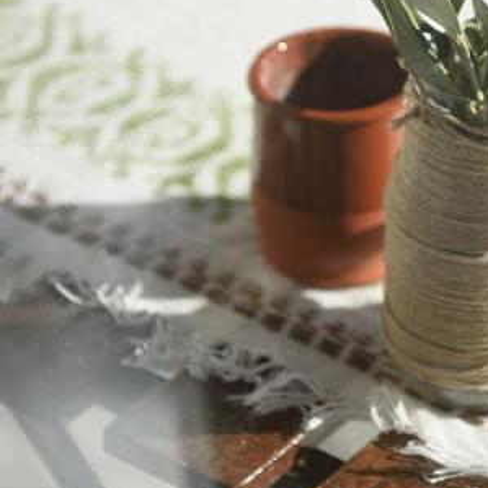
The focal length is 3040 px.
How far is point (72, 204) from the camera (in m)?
1.499
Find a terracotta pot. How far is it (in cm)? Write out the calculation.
Position in the image: (323, 152)
Endpoints: (320, 286), (330, 31)
Size in the image = √((330 - 320)² + (286 - 31)²) = 255 px
Real size ≈ 11.9 cm
Depth = focal length × real size / size in the image = 3040 × 11.9 / 255 = 141.9 cm
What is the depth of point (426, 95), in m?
1.305
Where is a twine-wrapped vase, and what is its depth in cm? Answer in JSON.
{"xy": [483, 252], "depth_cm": 132.6}
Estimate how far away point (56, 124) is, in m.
1.560
